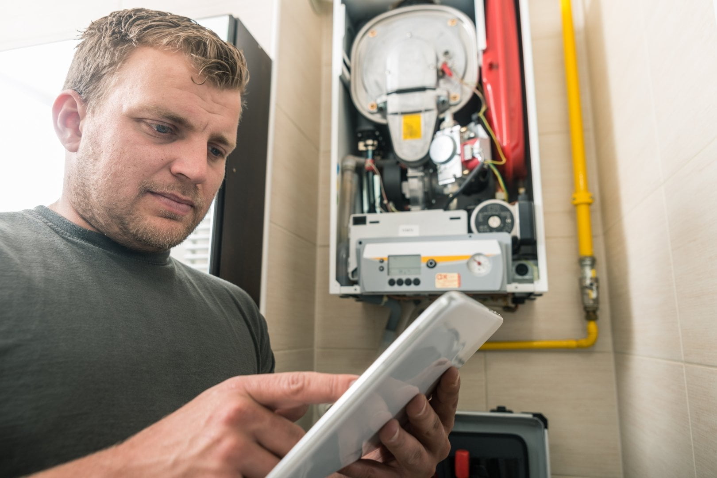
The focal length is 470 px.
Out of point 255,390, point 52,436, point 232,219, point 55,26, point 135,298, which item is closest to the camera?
point 255,390

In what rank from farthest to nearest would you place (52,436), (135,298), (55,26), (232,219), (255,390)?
(55,26) → (232,219) → (135,298) → (52,436) → (255,390)

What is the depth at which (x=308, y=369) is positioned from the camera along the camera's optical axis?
5.82 feet

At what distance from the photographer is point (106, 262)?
726 mm

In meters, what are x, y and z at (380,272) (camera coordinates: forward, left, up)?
(1.39, -0.06, -0.10)

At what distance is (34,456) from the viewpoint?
1.77 feet

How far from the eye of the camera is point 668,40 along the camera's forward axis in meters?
1.05

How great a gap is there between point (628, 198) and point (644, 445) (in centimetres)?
70

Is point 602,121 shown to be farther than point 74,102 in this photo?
Yes

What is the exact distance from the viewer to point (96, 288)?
68 centimetres

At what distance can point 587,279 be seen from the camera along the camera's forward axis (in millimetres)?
1581

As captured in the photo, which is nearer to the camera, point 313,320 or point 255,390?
point 255,390

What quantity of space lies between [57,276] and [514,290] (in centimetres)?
113

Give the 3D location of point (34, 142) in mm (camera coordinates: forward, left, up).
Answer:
(1447, 991, 294)

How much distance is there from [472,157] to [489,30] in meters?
0.46

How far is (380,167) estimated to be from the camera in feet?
5.46

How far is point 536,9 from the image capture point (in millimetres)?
1873

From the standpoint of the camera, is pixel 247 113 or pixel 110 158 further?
pixel 247 113

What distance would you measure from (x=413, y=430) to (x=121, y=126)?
638 millimetres

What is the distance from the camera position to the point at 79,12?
160cm

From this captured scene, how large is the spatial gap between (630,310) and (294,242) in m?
1.12

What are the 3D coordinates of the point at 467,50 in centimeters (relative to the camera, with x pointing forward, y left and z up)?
(161, -37, 64)

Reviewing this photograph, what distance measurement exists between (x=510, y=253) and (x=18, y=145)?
4.97 ft
